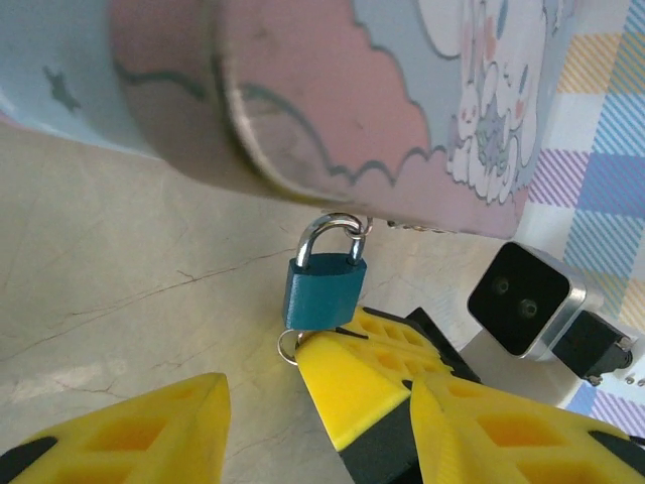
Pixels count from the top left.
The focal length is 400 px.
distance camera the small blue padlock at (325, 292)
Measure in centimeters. 12.2
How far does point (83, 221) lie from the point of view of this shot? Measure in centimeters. 9.5
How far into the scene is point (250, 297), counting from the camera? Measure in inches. 6.0
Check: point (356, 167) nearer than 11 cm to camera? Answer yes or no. Yes
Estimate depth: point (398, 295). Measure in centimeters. 28.0
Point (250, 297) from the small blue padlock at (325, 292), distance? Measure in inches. 1.6
